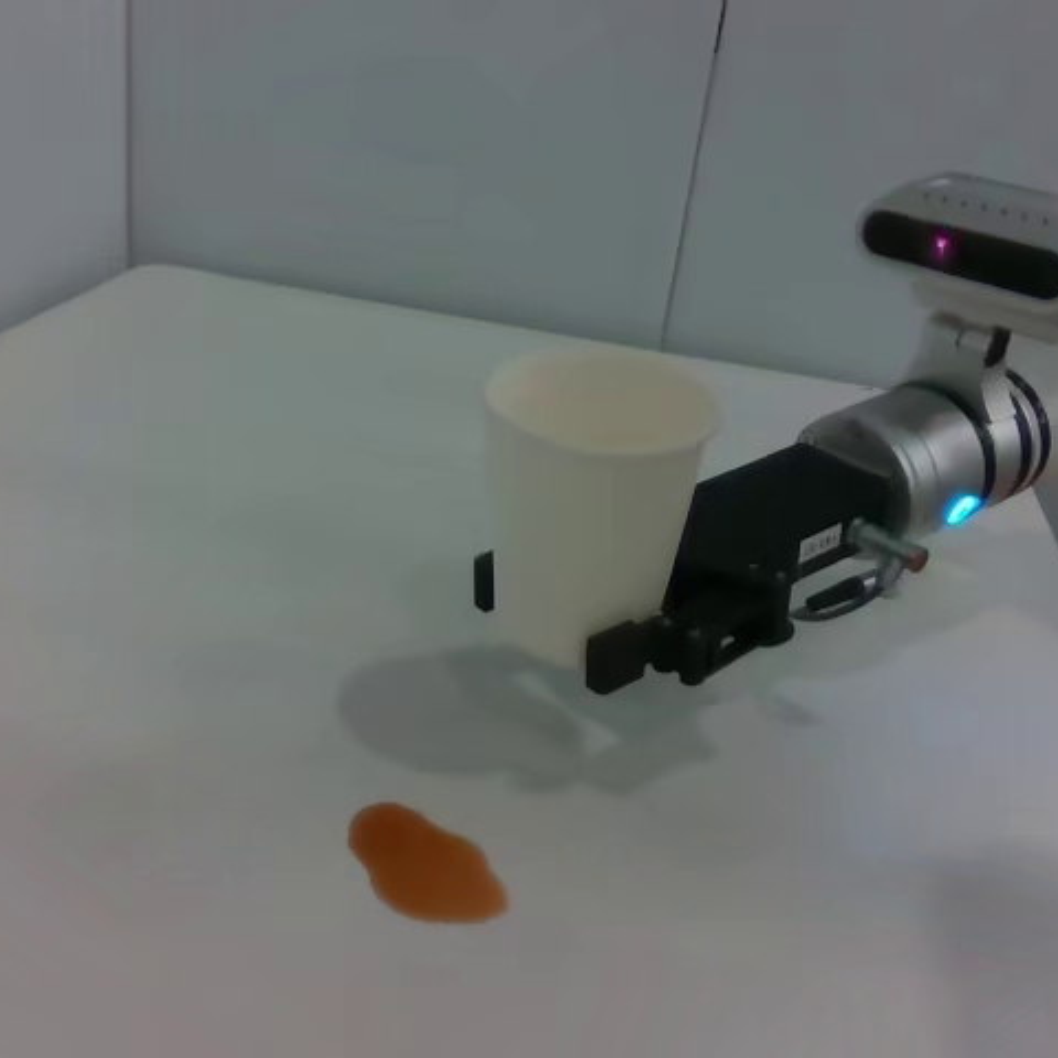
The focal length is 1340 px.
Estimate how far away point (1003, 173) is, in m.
0.810
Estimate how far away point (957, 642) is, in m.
0.571
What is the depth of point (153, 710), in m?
0.451
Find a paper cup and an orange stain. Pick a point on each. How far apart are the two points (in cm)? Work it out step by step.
Paper cup: at (598, 430), depth ≈ 42.2 cm
Orange stain: at (430, 871), depth ≈ 39.4 cm
Offset across the image ≈ 14.2 cm
Depth offset = 42.2 - 39.4 = 2.8 cm
Total distance = sqrt(offset across the image^2 + depth offset^2) = sqrt(14.2^2 + 2.8^2) = 14.5 cm
